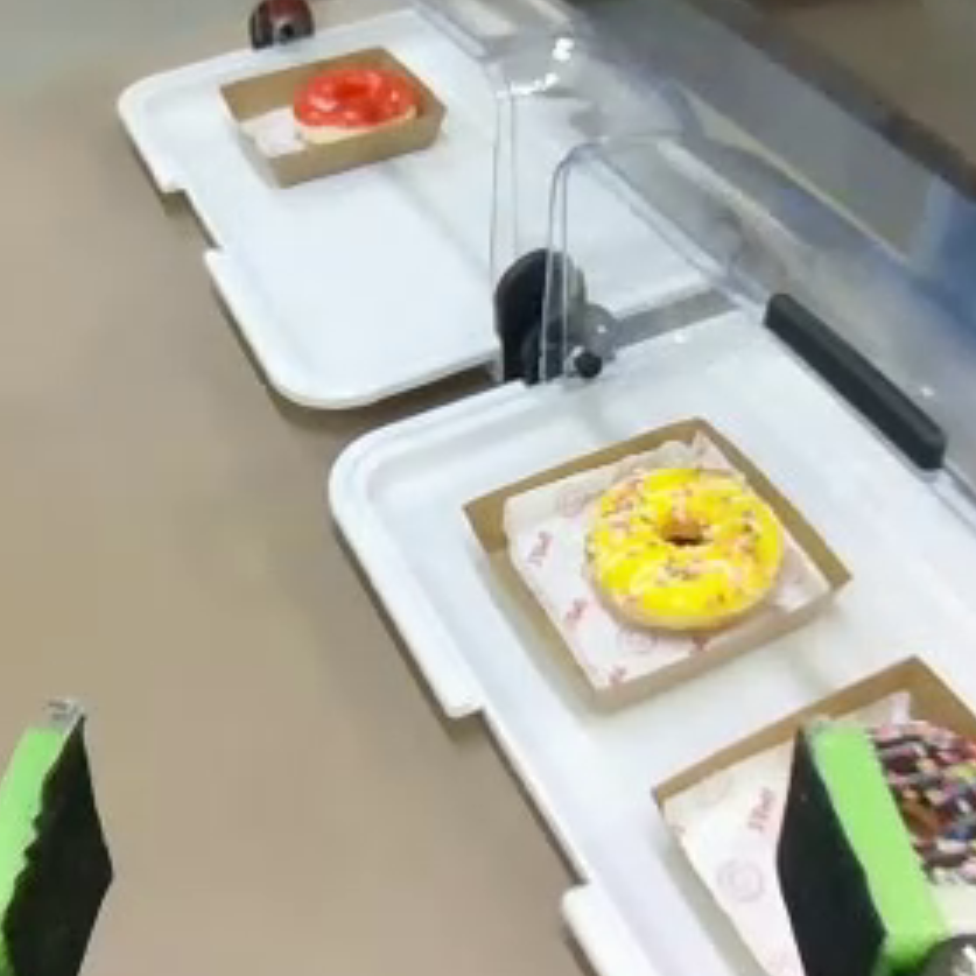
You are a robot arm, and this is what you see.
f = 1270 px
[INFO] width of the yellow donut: 9.2 centimeters
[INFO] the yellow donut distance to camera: 58.9 centimeters
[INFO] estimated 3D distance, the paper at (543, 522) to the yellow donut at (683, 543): 7.5 centimeters
